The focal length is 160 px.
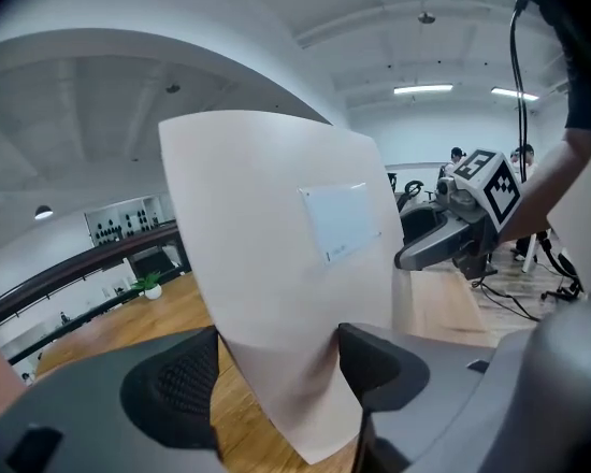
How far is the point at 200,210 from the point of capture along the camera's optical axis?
7.0 centimetres

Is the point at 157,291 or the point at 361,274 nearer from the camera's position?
the point at 361,274

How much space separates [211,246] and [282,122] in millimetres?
100

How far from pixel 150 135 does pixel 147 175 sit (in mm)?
1936

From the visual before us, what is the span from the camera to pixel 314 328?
91 millimetres

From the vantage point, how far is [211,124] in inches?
3.05

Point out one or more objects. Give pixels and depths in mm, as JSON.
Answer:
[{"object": "pale flat box", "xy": [269, 242], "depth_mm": 85}]

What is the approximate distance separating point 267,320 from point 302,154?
108 millimetres

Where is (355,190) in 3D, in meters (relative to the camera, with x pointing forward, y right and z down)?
(0.145, 0.055, -0.042)

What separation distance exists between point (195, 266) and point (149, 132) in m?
5.436

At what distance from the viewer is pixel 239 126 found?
87 mm

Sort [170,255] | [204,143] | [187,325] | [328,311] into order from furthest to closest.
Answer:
[170,255] → [187,325] → [328,311] → [204,143]

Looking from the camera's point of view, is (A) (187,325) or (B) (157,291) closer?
(A) (187,325)

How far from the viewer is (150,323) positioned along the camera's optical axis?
31.8 cm

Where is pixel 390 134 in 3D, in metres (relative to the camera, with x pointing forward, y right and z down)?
(3.708, 2.559, -2.714)

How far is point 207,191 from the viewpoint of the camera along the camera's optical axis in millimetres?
72

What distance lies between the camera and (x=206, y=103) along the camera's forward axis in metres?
2.726

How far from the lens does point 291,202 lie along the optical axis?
9.8cm
